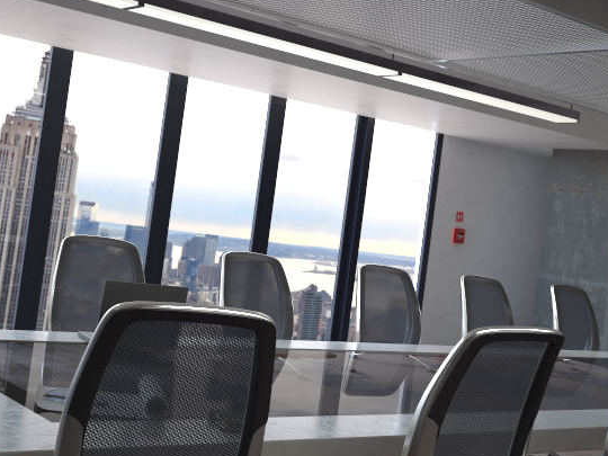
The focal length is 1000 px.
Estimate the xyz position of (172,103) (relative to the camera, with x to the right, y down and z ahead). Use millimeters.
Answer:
(-1203, -1148, 9139)

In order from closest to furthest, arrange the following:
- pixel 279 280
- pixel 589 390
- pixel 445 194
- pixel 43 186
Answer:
pixel 589 390 → pixel 279 280 → pixel 43 186 → pixel 445 194

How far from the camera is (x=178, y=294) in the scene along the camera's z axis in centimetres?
427

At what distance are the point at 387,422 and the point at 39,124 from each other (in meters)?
5.87

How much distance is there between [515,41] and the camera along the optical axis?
14.8 feet

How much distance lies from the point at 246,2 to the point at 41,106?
4391 mm

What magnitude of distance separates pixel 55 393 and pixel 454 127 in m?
7.80

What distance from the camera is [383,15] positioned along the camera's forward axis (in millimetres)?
4340

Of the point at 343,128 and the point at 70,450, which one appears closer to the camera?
the point at 70,450

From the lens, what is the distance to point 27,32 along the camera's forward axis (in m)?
7.60

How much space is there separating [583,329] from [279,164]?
3.79 meters

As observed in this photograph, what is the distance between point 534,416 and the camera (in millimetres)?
2974

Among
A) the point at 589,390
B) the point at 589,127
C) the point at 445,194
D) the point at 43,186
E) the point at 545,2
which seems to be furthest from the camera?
the point at 445,194

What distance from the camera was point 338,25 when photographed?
4.69 meters

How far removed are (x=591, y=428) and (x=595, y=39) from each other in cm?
166

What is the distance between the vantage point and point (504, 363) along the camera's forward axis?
2882 mm

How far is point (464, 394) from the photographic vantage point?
9.34 feet

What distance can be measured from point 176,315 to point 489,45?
3006 mm

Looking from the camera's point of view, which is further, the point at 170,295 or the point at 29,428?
the point at 170,295

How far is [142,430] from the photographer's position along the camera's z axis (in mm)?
2321

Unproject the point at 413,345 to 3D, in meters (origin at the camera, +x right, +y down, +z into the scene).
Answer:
(0.63, 0.67, 5.77)

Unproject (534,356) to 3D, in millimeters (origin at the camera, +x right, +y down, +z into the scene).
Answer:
(676, 376, 2941)

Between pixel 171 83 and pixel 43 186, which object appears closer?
pixel 43 186
